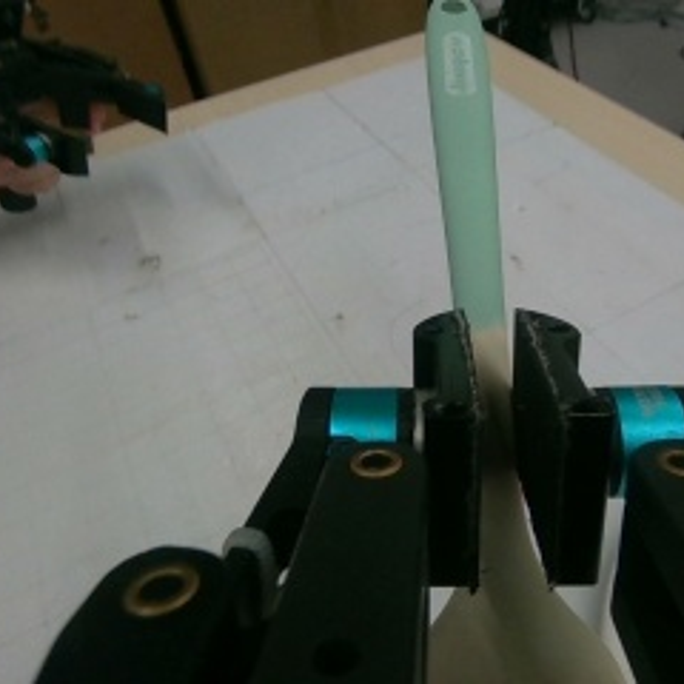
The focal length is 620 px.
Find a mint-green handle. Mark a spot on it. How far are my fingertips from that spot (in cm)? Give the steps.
Where the fingertips would meet: at (475, 389), depth ≈ 11.2 cm
Mint-green handle: at (460, 64), depth ≈ 12.2 cm
Forward = object depth - fingertip depth = 12.2 - 11.2 = 1.0 cm
Right of the fingertips ≈ -0.2 cm
Down from the fingertips ≈ -6.3 cm
Distance = √(forward² + right² + down²) = √(1.0² + (-0.2)² + (-6.3)²) = 6.4 cm
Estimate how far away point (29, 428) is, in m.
0.341
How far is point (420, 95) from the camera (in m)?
0.572
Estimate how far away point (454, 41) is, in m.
0.121
